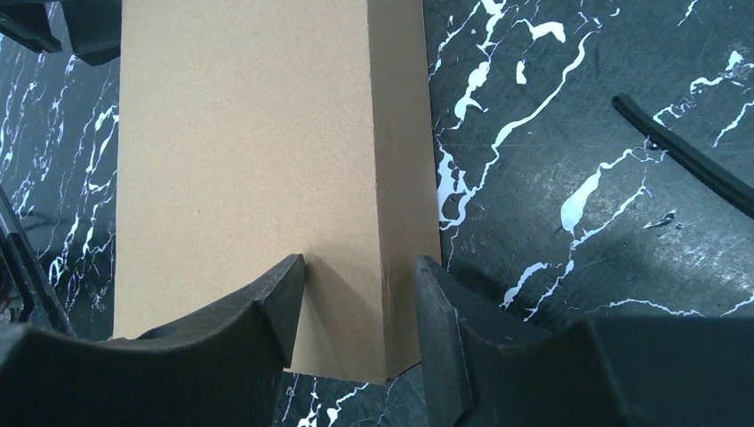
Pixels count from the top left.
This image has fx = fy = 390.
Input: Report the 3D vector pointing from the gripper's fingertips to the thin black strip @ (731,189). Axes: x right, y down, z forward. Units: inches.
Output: (5.1, -1.1, -0.7)
